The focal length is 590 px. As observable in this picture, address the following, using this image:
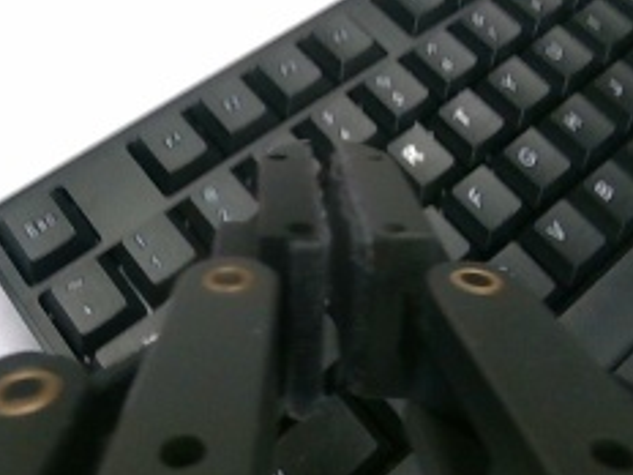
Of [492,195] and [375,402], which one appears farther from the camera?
[492,195]

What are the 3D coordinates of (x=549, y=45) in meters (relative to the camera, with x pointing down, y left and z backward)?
(-0.054, -0.065, -0.171)

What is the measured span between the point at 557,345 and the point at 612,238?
0.095 meters

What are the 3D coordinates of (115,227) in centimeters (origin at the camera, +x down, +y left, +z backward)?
(-0.2, 4.8, -13.8)

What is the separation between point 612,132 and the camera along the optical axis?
160 mm

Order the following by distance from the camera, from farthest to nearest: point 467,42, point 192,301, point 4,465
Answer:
point 467,42, point 192,301, point 4,465

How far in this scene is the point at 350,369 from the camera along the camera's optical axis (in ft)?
0.285

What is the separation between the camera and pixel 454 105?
15.8cm

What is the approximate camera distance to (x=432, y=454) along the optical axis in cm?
7.5

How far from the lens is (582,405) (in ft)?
0.193

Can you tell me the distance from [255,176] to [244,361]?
8.8 centimetres

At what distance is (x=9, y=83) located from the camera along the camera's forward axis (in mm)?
172

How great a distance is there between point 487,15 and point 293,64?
59mm

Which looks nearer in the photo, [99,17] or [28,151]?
[28,151]

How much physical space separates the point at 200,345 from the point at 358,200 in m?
0.036

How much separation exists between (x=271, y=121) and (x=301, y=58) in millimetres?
20

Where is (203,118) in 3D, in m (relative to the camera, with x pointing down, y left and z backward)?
(-0.031, 0.030, -0.153)

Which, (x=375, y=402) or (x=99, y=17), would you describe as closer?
(x=375, y=402)

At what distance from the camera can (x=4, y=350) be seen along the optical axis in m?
0.139

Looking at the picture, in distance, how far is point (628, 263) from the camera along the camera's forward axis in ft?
0.481

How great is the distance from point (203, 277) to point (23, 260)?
74 mm

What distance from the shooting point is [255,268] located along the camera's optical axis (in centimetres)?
7.9

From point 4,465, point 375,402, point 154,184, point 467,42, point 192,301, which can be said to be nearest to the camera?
point 4,465
